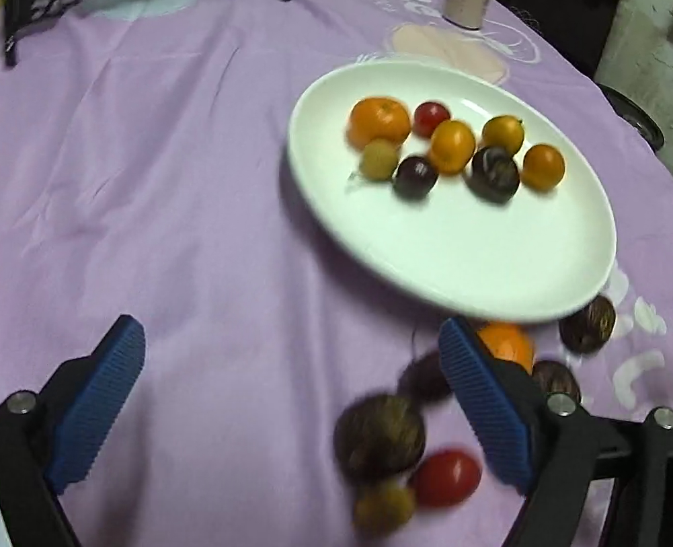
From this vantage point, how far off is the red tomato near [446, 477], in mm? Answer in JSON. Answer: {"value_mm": 161}
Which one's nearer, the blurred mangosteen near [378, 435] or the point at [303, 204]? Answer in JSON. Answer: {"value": "blurred mangosteen near [378, 435]"}
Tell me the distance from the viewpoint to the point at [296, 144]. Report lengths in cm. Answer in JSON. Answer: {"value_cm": 24.2}
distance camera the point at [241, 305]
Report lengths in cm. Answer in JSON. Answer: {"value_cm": 21.3}
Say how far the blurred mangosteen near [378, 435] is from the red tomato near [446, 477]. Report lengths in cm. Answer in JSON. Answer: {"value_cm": 3.6}
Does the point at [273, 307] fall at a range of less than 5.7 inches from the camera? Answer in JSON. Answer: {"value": false}
